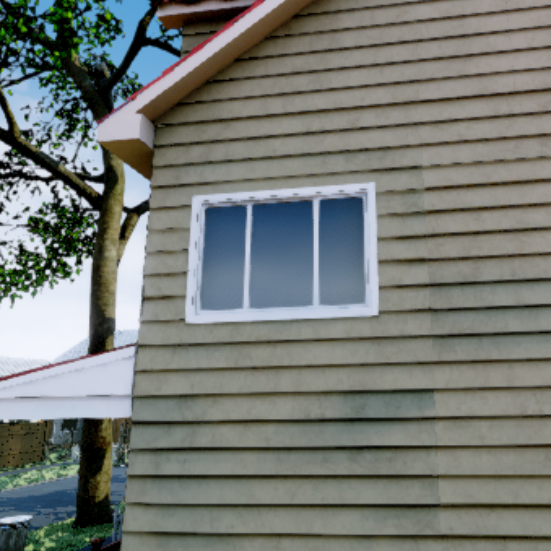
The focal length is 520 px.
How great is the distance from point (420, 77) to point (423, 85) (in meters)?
0.10

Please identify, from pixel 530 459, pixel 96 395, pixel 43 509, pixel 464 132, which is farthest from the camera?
pixel 43 509

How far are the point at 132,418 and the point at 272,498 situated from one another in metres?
1.63

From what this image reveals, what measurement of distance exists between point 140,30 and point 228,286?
16018 mm

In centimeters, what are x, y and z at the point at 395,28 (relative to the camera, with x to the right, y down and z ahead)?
(135, -277, 564)

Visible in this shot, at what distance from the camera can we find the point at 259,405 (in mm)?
5162

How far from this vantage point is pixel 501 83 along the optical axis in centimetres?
512

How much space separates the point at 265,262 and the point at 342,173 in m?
1.24

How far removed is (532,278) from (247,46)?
13.4 ft

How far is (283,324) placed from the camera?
17.3 feet

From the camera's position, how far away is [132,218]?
62.7 feet

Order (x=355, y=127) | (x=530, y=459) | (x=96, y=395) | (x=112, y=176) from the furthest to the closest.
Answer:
(x=112, y=176) → (x=96, y=395) → (x=355, y=127) → (x=530, y=459)

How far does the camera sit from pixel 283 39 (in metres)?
6.03

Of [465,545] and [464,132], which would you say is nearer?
[465,545]

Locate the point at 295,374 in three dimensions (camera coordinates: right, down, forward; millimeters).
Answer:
(212, 963, 5125)

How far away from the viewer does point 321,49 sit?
5842 millimetres

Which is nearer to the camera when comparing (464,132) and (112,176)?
(464,132)

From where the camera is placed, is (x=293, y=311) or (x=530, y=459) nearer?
(x=530, y=459)

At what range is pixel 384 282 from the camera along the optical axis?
16.6 feet

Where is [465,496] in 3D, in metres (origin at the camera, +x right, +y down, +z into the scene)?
(1.68, 1.95, 4.40)

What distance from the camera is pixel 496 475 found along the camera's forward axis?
172 inches

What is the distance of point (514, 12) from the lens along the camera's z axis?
17.3ft

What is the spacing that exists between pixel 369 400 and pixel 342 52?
150 inches
